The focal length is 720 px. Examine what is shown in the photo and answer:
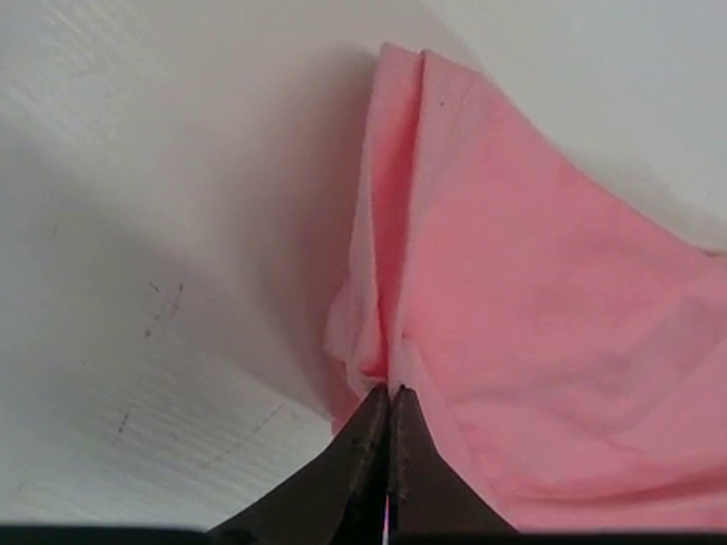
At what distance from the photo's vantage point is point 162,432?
9.09 inches

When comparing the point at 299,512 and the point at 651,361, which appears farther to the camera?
the point at 651,361

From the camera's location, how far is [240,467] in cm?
24.7

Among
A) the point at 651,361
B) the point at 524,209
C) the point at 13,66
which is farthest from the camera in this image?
the point at 651,361

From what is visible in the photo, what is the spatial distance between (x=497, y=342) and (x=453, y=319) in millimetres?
23

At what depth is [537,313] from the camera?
28.0 cm

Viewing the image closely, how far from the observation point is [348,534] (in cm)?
7.6

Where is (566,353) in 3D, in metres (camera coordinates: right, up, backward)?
(0.084, -0.034, -0.291)

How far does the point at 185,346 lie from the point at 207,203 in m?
0.045

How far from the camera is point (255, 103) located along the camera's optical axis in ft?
0.739

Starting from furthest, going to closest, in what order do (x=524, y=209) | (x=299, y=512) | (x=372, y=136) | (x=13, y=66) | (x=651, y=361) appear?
(x=651, y=361) → (x=524, y=209) → (x=372, y=136) → (x=13, y=66) → (x=299, y=512)

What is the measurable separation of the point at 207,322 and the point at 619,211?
168 millimetres

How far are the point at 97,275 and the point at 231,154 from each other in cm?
5.3

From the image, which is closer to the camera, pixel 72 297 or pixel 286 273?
pixel 72 297

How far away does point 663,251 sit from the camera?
11.96 inches

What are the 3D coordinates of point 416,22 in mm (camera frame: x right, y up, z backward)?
(18, 83, -246)

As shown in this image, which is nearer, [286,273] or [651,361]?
[286,273]

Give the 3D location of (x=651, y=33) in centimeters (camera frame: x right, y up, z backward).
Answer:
(12.1, 10.1, -30.1)

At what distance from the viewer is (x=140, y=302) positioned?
0.722ft

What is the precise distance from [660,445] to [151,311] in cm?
25.7

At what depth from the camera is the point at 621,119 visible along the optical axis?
0.991ft

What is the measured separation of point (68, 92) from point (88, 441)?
0.101 metres

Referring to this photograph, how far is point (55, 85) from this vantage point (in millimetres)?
198
